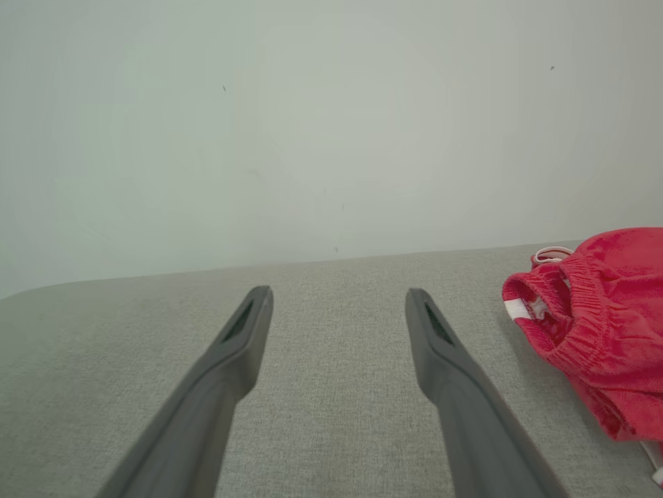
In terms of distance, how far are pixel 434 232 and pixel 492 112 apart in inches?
8.49

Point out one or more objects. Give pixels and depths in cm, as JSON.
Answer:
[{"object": "garment", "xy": [662, 324], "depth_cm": 16.0}]

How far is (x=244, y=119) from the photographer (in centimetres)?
57.5

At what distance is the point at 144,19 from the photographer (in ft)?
1.740

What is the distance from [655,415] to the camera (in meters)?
0.140

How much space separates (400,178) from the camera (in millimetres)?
578

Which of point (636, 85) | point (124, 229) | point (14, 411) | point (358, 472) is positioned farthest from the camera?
point (124, 229)

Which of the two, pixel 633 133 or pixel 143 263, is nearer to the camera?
pixel 633 133

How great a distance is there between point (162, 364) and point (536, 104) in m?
0.574

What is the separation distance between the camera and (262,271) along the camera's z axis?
41.4 centimetres

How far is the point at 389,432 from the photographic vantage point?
194mm

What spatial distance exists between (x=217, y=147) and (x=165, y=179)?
0.129 meters

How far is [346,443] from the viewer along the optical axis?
0.194 m

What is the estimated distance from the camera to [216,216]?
664 millimetres

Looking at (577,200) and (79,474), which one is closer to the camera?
(79,474)

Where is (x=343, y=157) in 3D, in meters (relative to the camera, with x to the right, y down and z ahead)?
(0.020, -0.154, 0.577)

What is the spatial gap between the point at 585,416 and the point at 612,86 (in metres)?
0.488

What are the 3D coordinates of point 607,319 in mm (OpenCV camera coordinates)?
(141, 36, 166)
